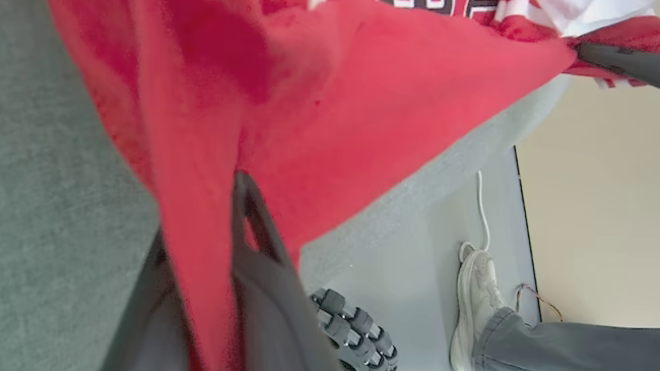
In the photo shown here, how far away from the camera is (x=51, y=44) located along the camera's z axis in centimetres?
8.4

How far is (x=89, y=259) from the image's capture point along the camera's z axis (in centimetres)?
9.8

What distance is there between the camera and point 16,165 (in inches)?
3.25

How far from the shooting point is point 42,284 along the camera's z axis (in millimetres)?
90

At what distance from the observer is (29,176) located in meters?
0.085

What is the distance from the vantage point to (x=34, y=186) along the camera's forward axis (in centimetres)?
8.6

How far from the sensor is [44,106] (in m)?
0.085

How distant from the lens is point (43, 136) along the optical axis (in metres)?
0.086

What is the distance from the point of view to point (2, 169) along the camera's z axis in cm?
8.0
